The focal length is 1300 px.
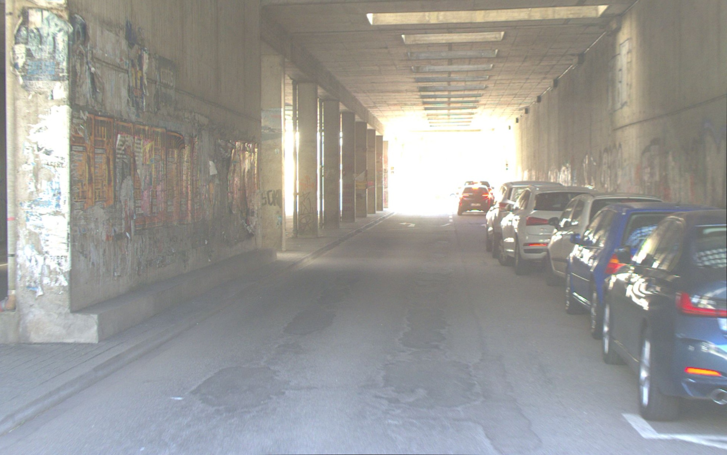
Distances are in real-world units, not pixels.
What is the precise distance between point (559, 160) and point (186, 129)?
31998mm

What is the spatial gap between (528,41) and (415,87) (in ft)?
46.4

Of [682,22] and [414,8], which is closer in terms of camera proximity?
[682,22]

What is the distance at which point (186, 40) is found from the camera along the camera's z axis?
16.4 metres

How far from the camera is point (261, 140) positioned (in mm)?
23110

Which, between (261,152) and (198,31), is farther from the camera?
(261,152)

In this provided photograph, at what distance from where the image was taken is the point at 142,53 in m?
14.1

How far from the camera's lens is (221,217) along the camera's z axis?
18885mm

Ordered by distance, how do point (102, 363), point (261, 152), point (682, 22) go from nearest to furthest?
point (102, 363) → point (682, 22) → point (261, 152)

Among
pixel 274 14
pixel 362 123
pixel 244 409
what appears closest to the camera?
pixel 244 409

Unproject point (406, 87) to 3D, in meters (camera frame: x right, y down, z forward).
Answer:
(1.59, -4.68, 44.98)

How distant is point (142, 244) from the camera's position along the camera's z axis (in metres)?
14.1

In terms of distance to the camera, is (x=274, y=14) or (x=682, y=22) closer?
(x=682, y=22)

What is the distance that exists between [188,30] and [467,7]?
9.51m

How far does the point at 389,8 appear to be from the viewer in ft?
81.9

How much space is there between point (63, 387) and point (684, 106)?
14434 millimetres

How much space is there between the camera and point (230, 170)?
19.6 metres

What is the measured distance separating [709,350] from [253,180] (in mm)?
14704

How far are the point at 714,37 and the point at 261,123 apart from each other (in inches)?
322

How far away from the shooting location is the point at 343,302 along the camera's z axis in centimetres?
1743

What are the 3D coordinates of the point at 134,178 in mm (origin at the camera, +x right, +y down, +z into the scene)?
(-2400, -472, 13725)

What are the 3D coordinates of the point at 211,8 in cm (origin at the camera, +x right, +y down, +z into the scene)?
(-209, -297, 1816)

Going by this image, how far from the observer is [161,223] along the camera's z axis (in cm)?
1495
